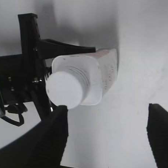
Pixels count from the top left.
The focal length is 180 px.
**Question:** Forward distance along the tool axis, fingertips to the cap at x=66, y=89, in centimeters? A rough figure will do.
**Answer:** 5 cm or so.

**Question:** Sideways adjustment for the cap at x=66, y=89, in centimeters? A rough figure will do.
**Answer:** 4 cm left.

